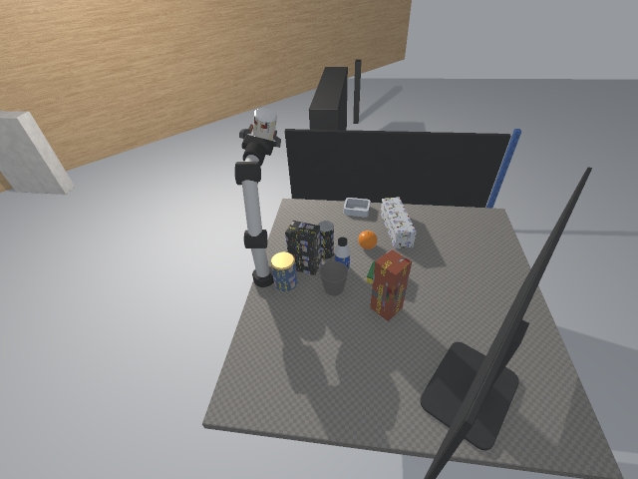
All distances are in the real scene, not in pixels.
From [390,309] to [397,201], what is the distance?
494 mm

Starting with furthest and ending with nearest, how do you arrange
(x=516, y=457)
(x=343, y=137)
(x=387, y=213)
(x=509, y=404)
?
(x=343, y=137)
(x=387, y=213)
(x=509, y=404)
(x=516, y=457)

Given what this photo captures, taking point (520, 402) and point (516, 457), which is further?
point (520, 402)

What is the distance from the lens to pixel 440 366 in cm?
86.9

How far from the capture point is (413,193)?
5.220ft

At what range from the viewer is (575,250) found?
89.81 inches

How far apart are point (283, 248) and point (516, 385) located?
0.791 meters

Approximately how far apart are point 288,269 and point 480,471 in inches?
46.77

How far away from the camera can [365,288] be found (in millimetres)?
1077

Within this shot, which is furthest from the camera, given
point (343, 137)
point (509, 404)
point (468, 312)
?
point (343, 137)

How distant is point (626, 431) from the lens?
58.04 inches

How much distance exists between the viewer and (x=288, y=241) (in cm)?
106.3

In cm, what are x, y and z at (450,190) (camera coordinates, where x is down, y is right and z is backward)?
(-22.4, 59.5, -155.5)

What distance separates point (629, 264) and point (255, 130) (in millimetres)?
2469

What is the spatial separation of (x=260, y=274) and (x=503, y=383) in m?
0.718

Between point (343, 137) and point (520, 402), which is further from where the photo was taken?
point (343, 137)

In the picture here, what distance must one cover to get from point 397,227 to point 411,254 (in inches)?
4.23

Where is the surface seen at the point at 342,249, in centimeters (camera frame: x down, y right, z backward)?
(3.2, 7.2, -105.7)

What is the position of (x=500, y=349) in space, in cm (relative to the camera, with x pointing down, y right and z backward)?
(13.0, 21.4, -40.3)

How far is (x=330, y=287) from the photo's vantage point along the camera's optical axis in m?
1.026

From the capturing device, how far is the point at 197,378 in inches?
67.69

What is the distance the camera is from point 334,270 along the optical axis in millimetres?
1079

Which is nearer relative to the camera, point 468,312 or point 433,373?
point 433,373
